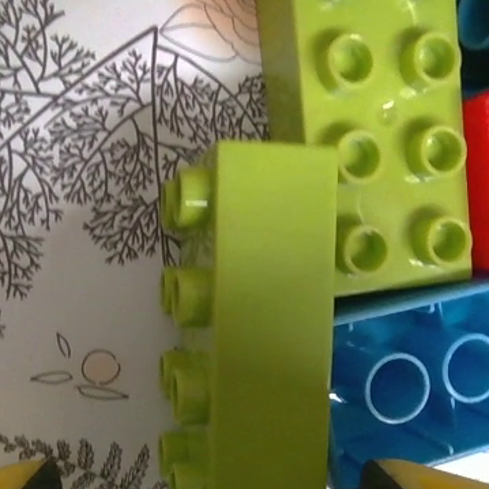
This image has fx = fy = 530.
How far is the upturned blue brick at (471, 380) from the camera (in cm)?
10.1
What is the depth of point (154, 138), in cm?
10.6
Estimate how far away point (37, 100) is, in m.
0.101
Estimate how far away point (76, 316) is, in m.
0.105
